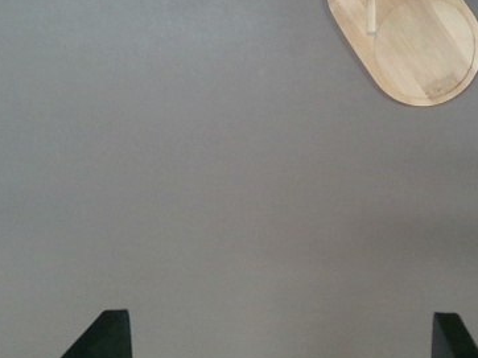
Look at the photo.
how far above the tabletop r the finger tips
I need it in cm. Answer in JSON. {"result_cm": 47.6}
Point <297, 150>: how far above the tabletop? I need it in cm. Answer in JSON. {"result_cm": 0.0}
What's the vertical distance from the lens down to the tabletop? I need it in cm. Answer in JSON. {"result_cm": 63.0}
